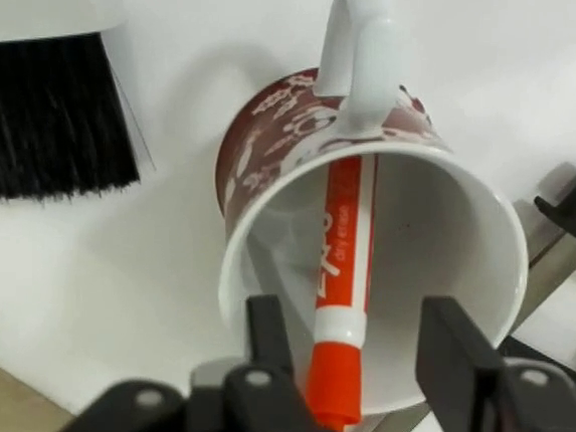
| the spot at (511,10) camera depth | 28.5 cm |
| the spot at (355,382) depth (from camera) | 21.2 cm |
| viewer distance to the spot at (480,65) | 29.2 cm |
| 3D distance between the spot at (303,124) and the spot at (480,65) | 10.1 cm |
